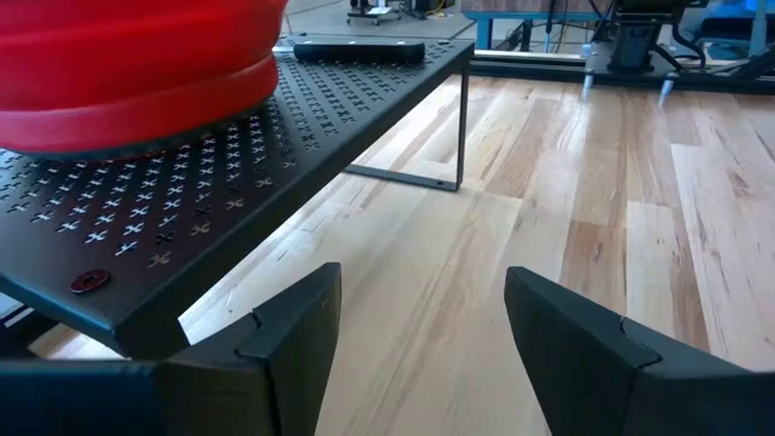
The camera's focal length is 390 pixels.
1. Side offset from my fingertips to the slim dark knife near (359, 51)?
3.5 centimeters left or so.
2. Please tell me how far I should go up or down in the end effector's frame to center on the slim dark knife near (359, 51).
The gripper should go 7.5 centimeters up.
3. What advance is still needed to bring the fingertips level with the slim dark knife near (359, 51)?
Roughly 23.1 centimeters.
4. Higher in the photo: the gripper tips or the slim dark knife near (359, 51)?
In the photo, the slim dark knife near (359, 51) appears higher than the gripper tips.
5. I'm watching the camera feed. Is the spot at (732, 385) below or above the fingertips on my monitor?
The spot at (732, 385) appears below the fingertips in the image.
